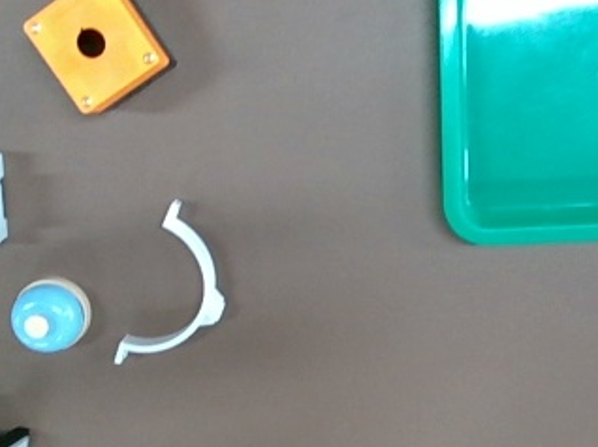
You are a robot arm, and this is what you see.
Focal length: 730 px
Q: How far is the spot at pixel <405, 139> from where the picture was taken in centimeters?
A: 60
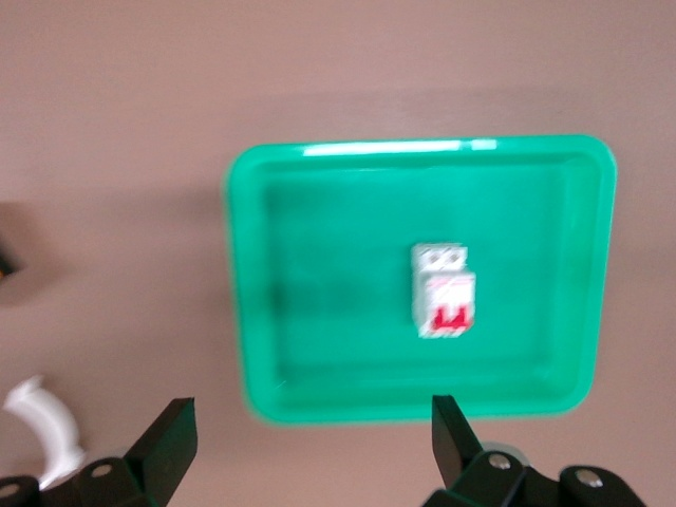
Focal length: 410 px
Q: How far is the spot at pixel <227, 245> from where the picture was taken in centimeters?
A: 39
